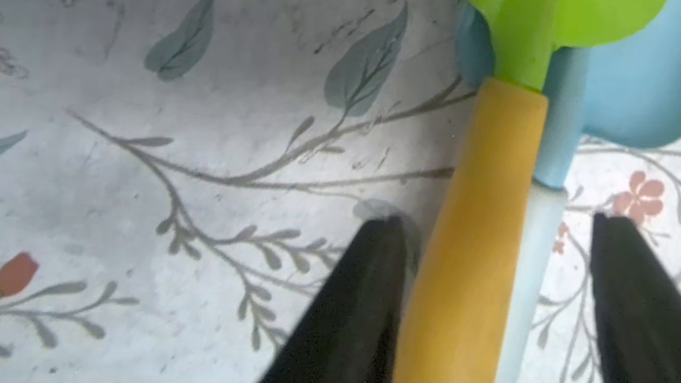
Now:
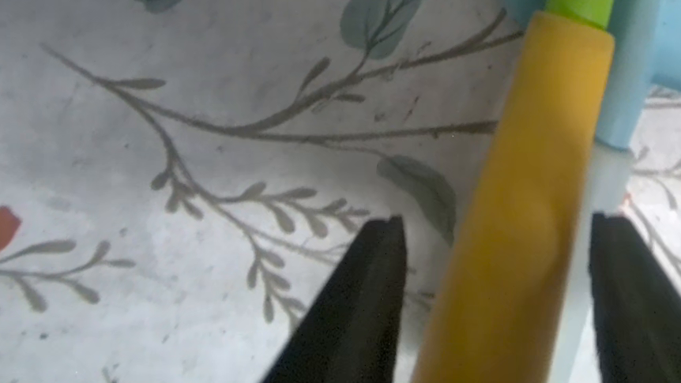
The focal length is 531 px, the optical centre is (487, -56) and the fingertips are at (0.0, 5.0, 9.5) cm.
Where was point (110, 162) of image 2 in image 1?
[121, 210]
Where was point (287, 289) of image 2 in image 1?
[272, 320]
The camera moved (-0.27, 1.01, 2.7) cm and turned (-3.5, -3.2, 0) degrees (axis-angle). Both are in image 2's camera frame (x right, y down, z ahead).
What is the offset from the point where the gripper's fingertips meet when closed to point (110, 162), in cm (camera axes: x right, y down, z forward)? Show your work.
Match in image 1: (121, 210)
Lens distortion: small
Without the rotation = (121, 210) rotated by (3.5, 3.2, 0) degrees = (172, 162)
Parallax in x = 172 - 110 = 62 px
Pixels from centre = 172 - 487 = -315 px
Depth = (focal length × move right - pixels from centre × move ahead) / parallax = (531 × (-0.27) - (-315) × 2.7) / 62 = (-143.37 - (-850.5)) / 62 = 707.13 / 62 = 11.4 cm
Right of the camera ≈ -8.1 cm
Down from the camera ≈ 4.4 cm
Offset = (right, down, depth) - fingertips = (-8.1, 4.4, 11.4) - (0.0, 5.0, 9.5) = (-8.1, -0.6, 1.9) cm
Is that point where the fingertips would close? no
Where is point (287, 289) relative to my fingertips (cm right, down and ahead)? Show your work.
Match in image 1: (272, 320)
Lens distortion: small
Without the rotation = (272, 320) rotated by (3.5, 3.2, 0) degrees = (313, 266)
Parallax in x = 313 - 287 = 26 px
Pixels from centre = 313 - 487 = -174 px
Depth = (focal length × move right - pixels from centre × move ahead) / parallax = (531 × (-0.27) - (-174) × 2.7) / 26 = (-143.37 - (-469.8)) / 26 = 326.43 / 26 = 12.6 cm
Right of the camera ≈ -4.8 cm
Down from the camera ≈ 7.7 cm
Offset = (right, down, depth) - fingertips = (-4.8, 7.7, 12.6) - (0.0, 5.0, 9.5) = (-4.8, 2.7, 3.1) cm
Is that point where the fingertips would close? no
